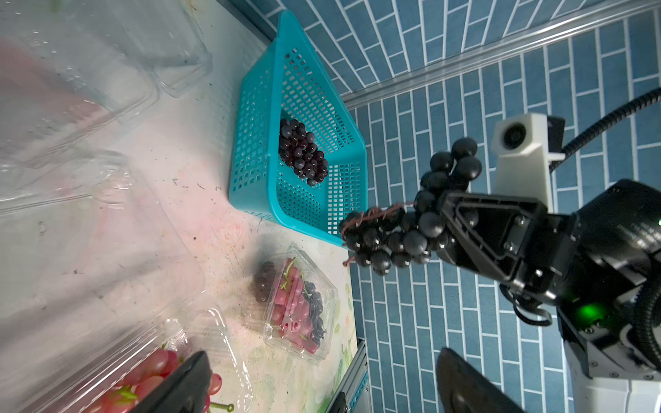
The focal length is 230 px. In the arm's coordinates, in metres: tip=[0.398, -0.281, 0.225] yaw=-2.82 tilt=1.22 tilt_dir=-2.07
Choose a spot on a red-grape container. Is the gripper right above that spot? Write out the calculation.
Red-grape container: pixel (299, 316)
Where the gripper would land: (91, 316)
Gap right in the picture ≈ 0.206 m
Gap up in the picture ≈ -0.022 m
Picture right, in the arm's axes = (cos(yaw), sin(yaw)) = (cos(-2.82), sin(-2.82)) = (-0.949, -0.316)
Picture up, in the arm's axes = (-sin(yaw), cos(yaw)) = (0.316, -0.949)
Move = gap right × picture right + gap up × picture up = 0.206 × (-0.949, -0.316) + (-0.022) × (0.316, -0.949) = (-0.202, -0.044) m
Target = tip + move = (0.398, -0.281) + (-0.202, -0.044) = (0.196, -0.325) m
Length of the move = √((-0.202)² + (-0.044)²) = 0.207 m
Lined up (within 0.02 m)? 0.207 ≥ 0.02, so no
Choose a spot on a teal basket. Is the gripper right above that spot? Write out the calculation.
Teal basket: pixel (294, 88)
Where the gripper would land: (91, 316)
Gap right in the picture ≈ 0.181 m
Gap up in the picture ≈ 0.317 m
Picture right, in the arm's axes = (cos(yaw), sin(yaw)) = (cos(-2.82), sin(-2.82)) = (-0.949, -0.316)
Picture up, in the arm's axes = (-sin(yaw), cos(yaw)) = (0.316, -0.949)
Move = gap right × picture right + gap up × picture up = 0.181 × (-0.949, -0.316) + 0.317 × (0.316, -0.949) = (-0.072, -0.358) m
Target = tip + move = (0.398, -0.281) + (-0.072, -0.358) = (0.326, -0.639) m
Length of the move = √((-0.072)² + (-0.358)²) = 0.365 m
Lined up (within 0.02 m)? 0.365 ≥ 0.02, so no
